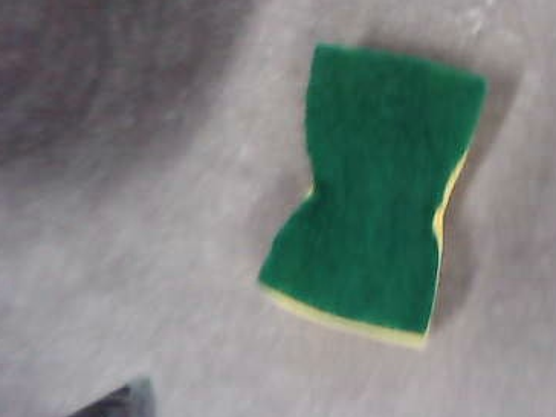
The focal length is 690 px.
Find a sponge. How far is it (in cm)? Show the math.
Pixel: (352, 261)
Opposite edges: (338, 326), (403, 56)
Size in the image = sqrt((403 - 338)**2 + (326 - 56)**2) = 278 px
True size ~ 10.1 cm
Distance from the camera = focal length * true size / size in the image = 690 * 10.1 / 278 = 25.1 cm
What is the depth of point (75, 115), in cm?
30.8
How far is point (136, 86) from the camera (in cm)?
30.5
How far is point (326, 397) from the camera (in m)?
0.28
